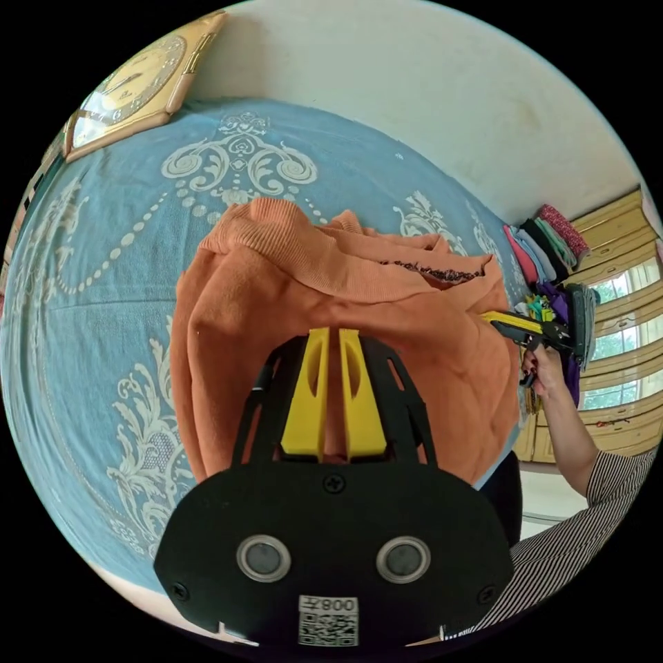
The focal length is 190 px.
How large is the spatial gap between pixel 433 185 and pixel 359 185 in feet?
1.192

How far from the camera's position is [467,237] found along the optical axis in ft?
1.559

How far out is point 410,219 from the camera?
13.66 inches

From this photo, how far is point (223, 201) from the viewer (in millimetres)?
197

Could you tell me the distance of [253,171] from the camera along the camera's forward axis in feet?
0.721

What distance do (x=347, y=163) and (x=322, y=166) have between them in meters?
0.071

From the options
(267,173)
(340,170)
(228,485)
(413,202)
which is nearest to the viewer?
(228,485)

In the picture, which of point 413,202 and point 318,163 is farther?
point 413,202

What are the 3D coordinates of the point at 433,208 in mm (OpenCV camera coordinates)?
(266, -342, 411)

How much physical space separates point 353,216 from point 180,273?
0.226 meters

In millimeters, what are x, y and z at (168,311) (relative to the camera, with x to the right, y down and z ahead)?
(-171, -26, 157)

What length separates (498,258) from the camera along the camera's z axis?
61.0 centimetres

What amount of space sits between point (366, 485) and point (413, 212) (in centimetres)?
47.8

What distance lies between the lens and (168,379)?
150mm

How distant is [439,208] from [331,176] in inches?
13.50

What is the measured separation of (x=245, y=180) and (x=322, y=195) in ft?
0.405

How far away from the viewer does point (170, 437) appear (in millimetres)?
137

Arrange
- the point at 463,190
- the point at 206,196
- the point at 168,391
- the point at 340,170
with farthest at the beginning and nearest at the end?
the point at 463,190 > the point at 340,170 > the point at 206,196 > the point at 168,391

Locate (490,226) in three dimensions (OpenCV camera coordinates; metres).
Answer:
(0.780, -0.544, 0.679)

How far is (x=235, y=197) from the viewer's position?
0.673 feet

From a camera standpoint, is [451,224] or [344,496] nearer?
[344,496]

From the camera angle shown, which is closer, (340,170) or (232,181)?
(232,181)

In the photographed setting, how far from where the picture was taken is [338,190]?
27.9cm
